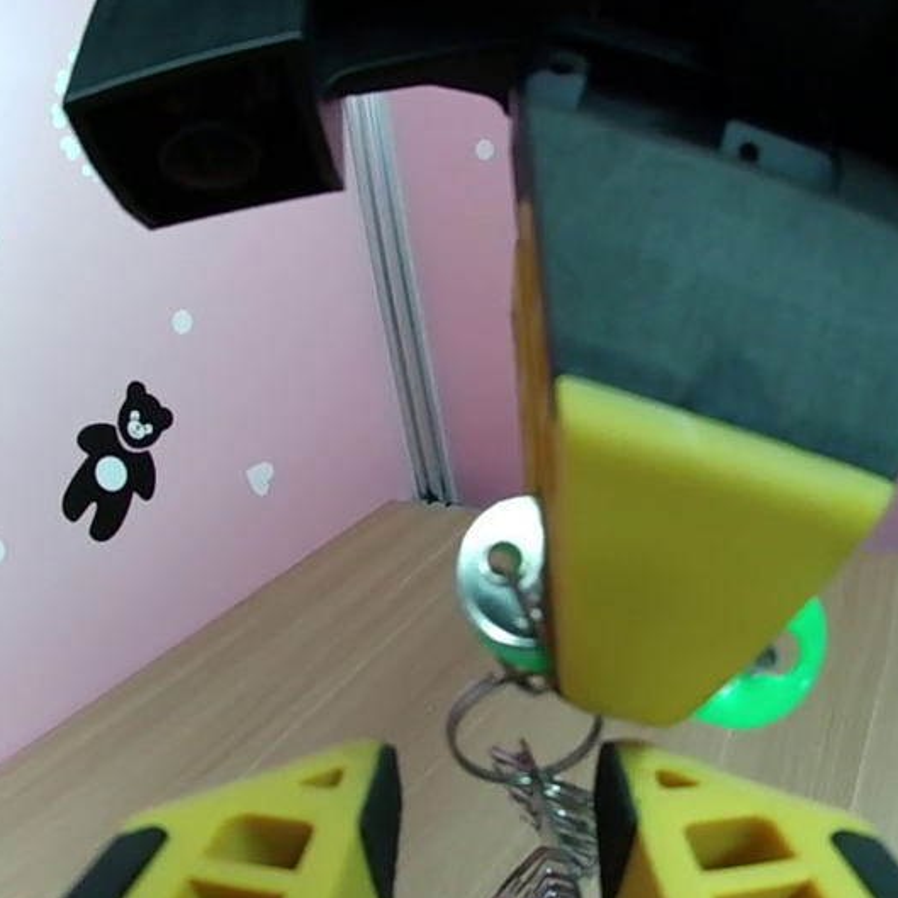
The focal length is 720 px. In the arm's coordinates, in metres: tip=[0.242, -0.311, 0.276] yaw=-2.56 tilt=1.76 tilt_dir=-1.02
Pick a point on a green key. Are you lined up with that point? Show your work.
Green key: pixel (781, 686)
Spot straight below the gripper: (515, 768)
Error right in the picture ≈ 0.035 m
Error up in the picture ≈ -0.007 m, ignoring height (the point only appears above the landing spot because of the viewpoint)
Picture right, in the arm's axes = (cos(yaw), sin(yaw)) = (cos(-2.56), sin(-2.56)) = (-0.836, -0.549)
Picture up, in the arm's axes = (-sin(yaw), cos(yaw)) = (0.549, -0.836)
Move = error right × picture right + error up × picture up = 0.035 × (-0.836, -0.549) + (-0.007) × (0.549, -0.836) = (-0.033, -0.013) m
Target = tip + move = (0.242, -0.311) + (-0.033, -0.013) = (0.209, -0.324) m
Length of the move = √((-0.033)² + (-0.013)²) = 0.035 m
Lined up (within 0.02 m)? 0.035 ≥ 0.02, so no
